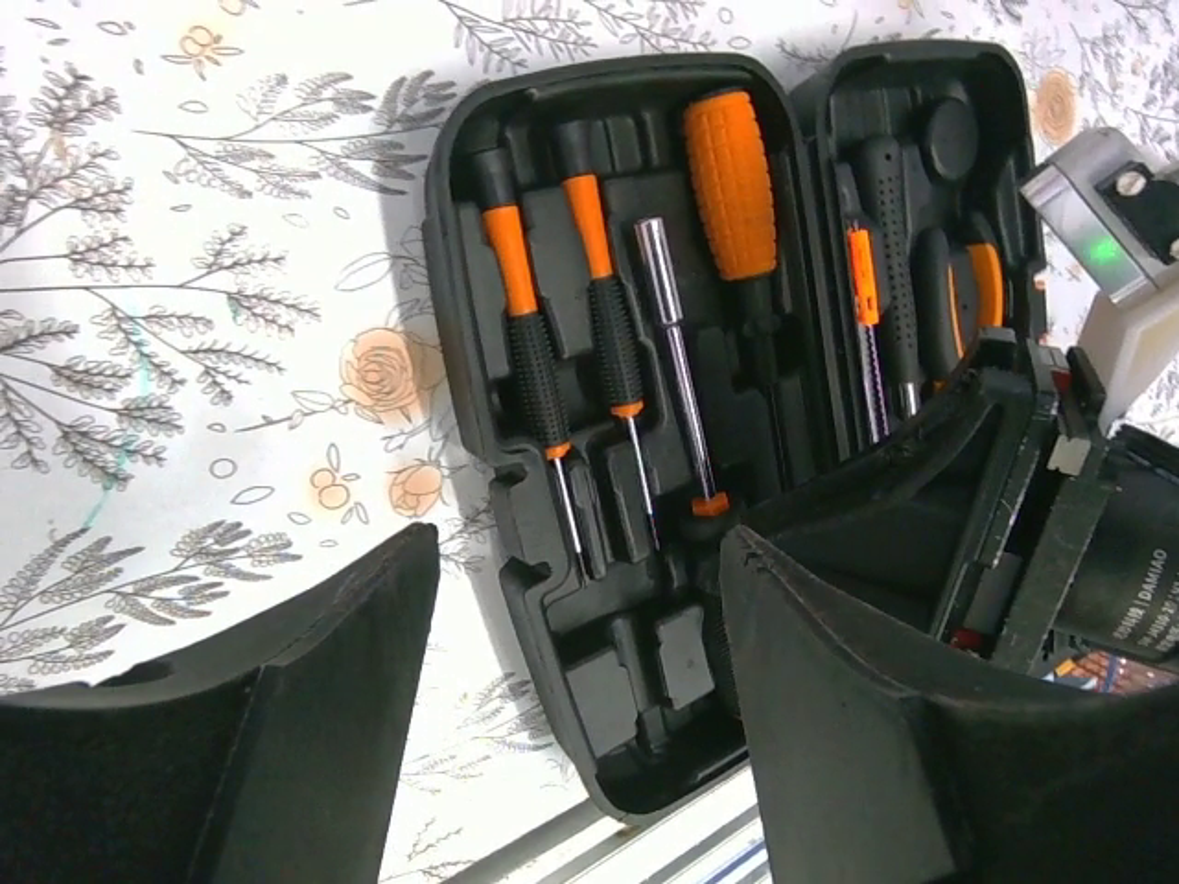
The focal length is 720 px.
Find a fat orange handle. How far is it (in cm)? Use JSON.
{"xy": [726, 151], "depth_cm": 24.2}
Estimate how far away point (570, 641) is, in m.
0.246
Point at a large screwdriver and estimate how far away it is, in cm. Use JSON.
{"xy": [529, 348], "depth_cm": 21.9}
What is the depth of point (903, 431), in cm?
23.1
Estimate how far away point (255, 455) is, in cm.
20.7
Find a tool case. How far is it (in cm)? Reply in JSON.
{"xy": [623, 636], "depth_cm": 25.1}
